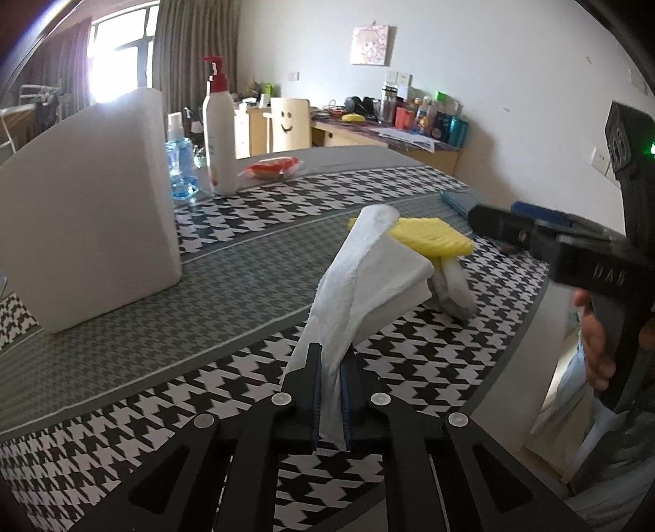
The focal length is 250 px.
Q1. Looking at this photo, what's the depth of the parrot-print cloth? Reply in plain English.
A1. I can't find the parrot-print cloth in this picture.

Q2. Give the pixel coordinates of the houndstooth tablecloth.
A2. <229, 229>

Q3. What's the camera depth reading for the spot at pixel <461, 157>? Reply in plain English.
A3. That's 38 inches.

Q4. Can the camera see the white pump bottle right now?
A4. Yes

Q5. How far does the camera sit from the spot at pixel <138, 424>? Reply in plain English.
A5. The camera is 4 inches from the spot at pixel <138, 424>.

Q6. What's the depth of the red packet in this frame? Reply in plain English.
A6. Estimated at 14 inches.

